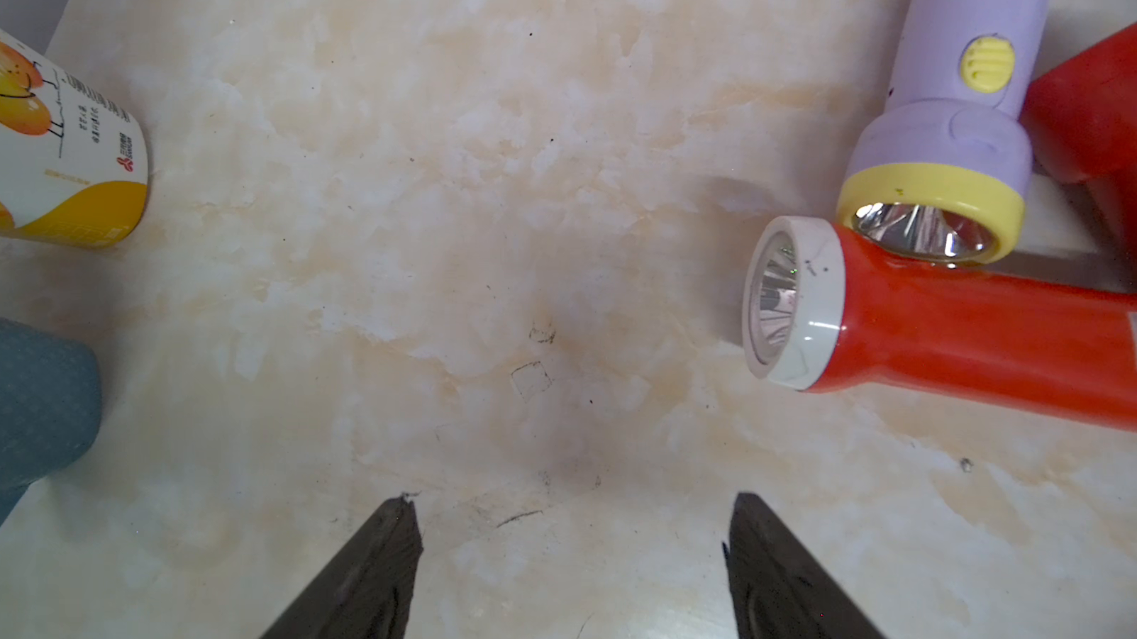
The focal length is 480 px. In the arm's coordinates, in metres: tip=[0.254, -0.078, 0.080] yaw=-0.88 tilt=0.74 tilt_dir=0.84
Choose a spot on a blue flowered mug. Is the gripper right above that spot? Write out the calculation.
Blue flowered mug: pixel (16, 410)
Going straight down, the gripper lands at: (589, 475)
Offset right in the picture ≈ -0.194 m
Offset up in the picture ≈ 0.020 m
Picture right, in the arm's axes = (cos(yaw), sin(yaw)) = (cos(-0.88), sin(-0.88)) = (0.637, -0.771)
Picture up, in the arm's axes = (-sin(yaw), cos(yaw)) = (0.771, 0.637)
Move = offset right × picture right + offset up × picture up = -0.194 × (0.637, -0.771) + 0.020 × (0.771, 0.637) = (-0.108, 0.162) m
Target = tip + move = (0.254, -0.078) + (-0.108, 0.162) = (0.146, 0.084) m
Length of the move = √((-0.108)² + 0.162²) = 0.195 m
Lined up (within 0.02 m)? 0.195 ≥ 0.02, so no
